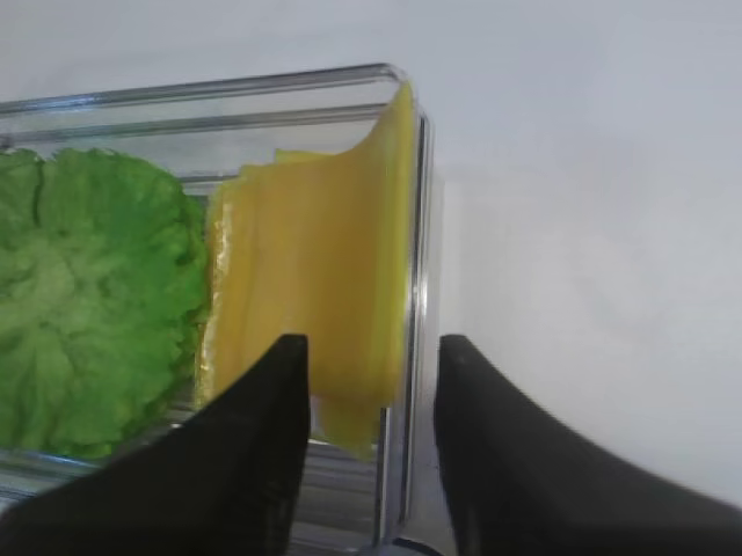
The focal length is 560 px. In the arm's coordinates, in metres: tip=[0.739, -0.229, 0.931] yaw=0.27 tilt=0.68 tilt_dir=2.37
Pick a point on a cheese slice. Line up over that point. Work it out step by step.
Cheese slice: at (318, 271)
Spot straight below the gripper: (390, 376)
Offset right in the image ≈ -0.038 m
Offset up in the image ≈ 0.033 m
Image right, in the arm's axes = (cos(yaw), sin(yaw)) = (cos(0.27), sin(0.27)) = (0.964, 0.267)
Image up, in the arm's axes = (-sin(yaw), cos(yaw)) = (-0.267, 0.964)
Move = offset right × image right + offset up × image up = -0.038 × (0.964, 0.267) + 0.033 × (-0.267, 0.964) = (-0.045, 0.022) m
New position = tip + move = (0.739, -0.229) + (-0.045, 0.022) = (0.694, -0.207) m
Length of the move = √((-0.045)² + 0.022²) = 0.050 m
Lined up already (within 0.02 m)? 0.050 ≥ 0.02, so no
